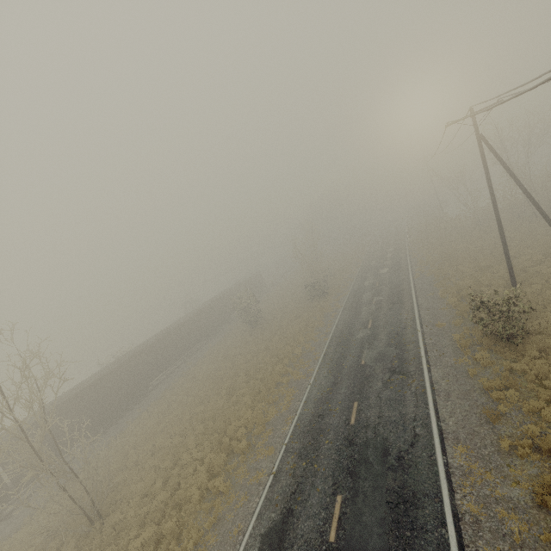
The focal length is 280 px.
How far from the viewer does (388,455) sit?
1120 centimetres

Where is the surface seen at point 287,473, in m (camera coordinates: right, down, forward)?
(0.53, 9.08, 12.66)

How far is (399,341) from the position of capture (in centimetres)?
1875

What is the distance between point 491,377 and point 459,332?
15.1 ft

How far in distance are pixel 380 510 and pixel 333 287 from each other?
31.0m

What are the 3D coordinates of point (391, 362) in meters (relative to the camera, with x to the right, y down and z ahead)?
(7.10, 5.36, 16.89)

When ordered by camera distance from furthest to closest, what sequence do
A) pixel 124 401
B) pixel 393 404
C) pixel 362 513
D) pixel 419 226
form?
pixel 419 226 > pixel 124 401 > pixel 393 404 > pixel 362 513

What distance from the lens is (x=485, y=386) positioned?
12344 mm

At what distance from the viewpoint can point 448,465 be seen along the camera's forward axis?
1003cm

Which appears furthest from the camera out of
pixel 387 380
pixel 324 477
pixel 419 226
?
pixel 419 226

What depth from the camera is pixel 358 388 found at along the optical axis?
626 inches

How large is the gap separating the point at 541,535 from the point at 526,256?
21.5 m

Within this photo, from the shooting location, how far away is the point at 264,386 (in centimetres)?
2119

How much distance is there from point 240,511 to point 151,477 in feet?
25.6

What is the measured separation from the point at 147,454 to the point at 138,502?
522cm

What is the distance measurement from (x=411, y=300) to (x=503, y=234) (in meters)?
8.31

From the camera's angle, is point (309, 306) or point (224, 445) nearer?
point (224, 445)

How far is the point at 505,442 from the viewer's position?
31.4ft

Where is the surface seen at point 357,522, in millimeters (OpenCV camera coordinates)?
(2800, 8401, 9383)

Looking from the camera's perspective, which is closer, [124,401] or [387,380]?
[387,380]

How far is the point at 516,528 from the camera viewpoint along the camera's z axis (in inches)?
293

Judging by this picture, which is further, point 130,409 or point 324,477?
point 130,409
